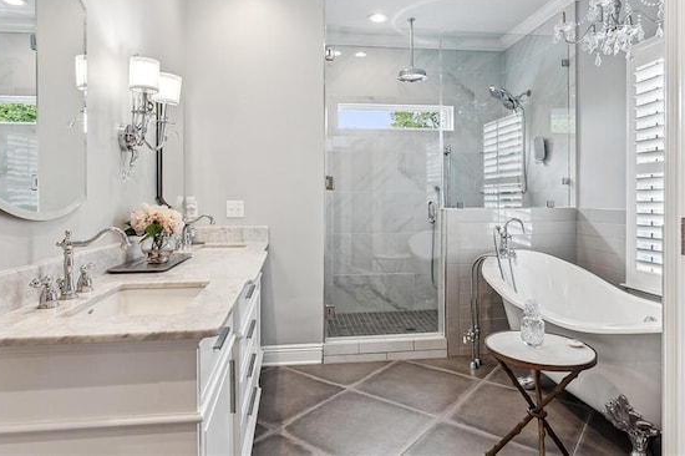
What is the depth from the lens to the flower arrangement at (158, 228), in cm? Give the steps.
Opposite edges: (124, 225), (184, 225)
True size parallel to the image plane ≈ 27.8 cm
Size in pixels = 184 - 124 = 60 px
Focal length ≈ 450 px
Depth = focal length × true size / size in pixels = 450 × 27.8 / 60 = 208.5 cm
